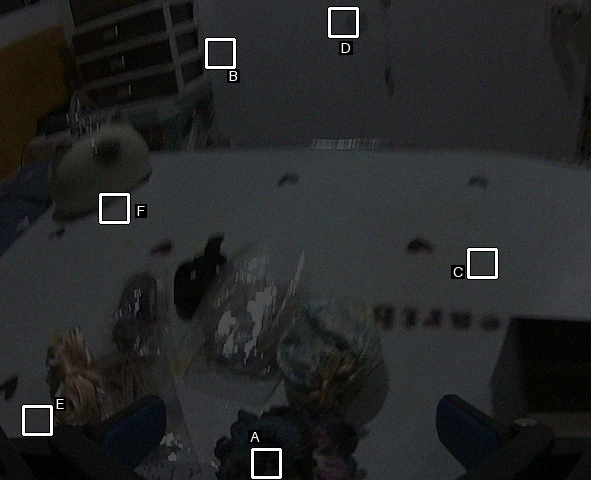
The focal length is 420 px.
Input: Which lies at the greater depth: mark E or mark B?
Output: mark B
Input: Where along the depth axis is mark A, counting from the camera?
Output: about 21.2 cm
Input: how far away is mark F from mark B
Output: about 81.3 cm
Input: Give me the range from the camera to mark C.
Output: about 38.5 cm
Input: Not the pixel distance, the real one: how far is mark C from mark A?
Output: about 28.7 cm
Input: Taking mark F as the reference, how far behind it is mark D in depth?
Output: about 47.1 cm
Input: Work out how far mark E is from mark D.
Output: about 114.2 cm
